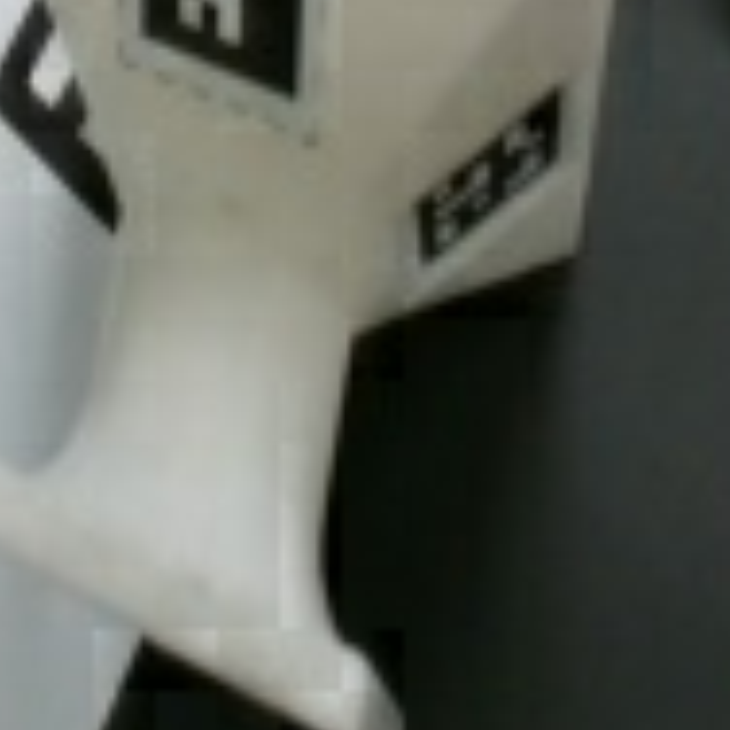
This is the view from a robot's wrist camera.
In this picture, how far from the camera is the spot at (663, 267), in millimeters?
203 mm
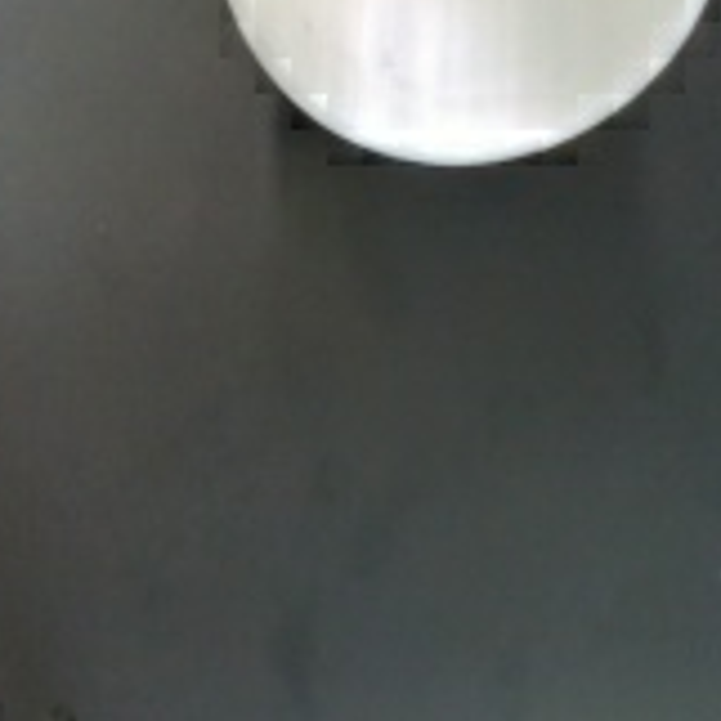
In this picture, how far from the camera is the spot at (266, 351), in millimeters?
166 mm
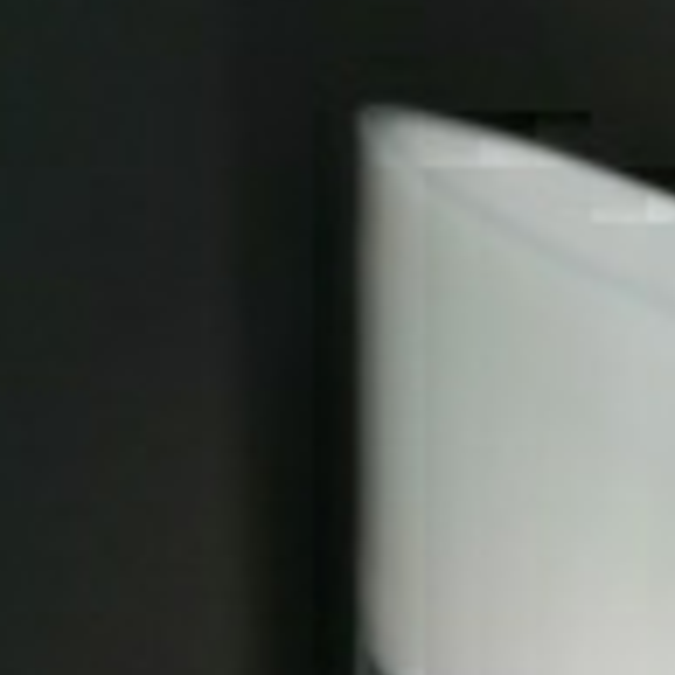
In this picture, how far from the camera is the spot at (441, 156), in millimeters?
151 mm
